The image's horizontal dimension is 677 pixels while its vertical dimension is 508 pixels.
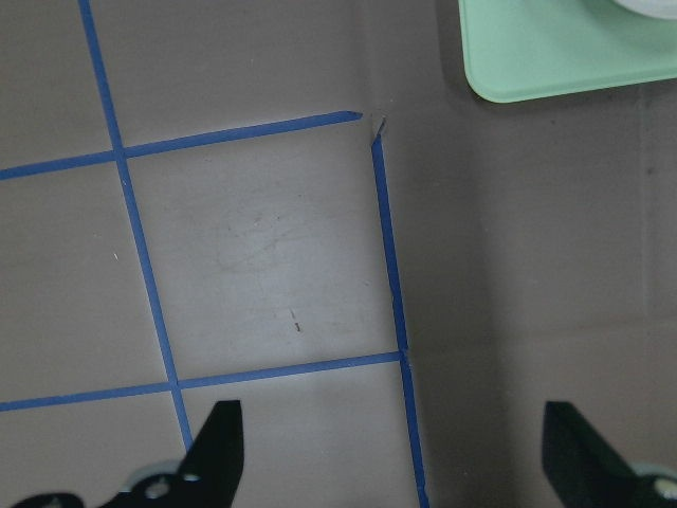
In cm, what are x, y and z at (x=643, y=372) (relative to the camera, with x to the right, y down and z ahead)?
(29.8, 11.9, 49.6)

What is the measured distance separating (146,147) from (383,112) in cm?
22.3

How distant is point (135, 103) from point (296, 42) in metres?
0.158

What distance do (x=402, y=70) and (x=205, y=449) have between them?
39.8 centimetres

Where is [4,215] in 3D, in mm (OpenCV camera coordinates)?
(-334, -38, 480)

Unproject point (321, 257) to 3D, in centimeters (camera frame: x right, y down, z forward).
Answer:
(-2.6, 0.4, 48.0)

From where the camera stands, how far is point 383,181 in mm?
463

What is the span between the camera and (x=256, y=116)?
453 millimetres

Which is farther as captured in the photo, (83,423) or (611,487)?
(83,423)

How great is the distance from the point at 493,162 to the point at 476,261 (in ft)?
0.312

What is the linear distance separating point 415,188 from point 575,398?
0.894ft

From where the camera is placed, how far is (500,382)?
0.503m

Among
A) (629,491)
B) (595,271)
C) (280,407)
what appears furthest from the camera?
(280,407)

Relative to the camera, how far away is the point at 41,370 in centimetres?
51.6

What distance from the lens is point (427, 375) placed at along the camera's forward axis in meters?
0.504

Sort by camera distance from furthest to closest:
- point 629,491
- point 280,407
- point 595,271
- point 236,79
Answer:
1. point 280,407
2. point 595,271
3. point 236,79
4. point 629,491

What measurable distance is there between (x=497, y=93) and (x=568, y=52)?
6.9 centimetres

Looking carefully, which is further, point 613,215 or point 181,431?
point 181,431

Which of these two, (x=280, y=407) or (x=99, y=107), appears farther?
(x=280, y=407)

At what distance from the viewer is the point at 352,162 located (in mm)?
460

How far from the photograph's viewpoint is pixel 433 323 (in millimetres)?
492

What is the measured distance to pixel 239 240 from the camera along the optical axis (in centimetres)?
47.9

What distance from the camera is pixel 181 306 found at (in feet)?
1.626
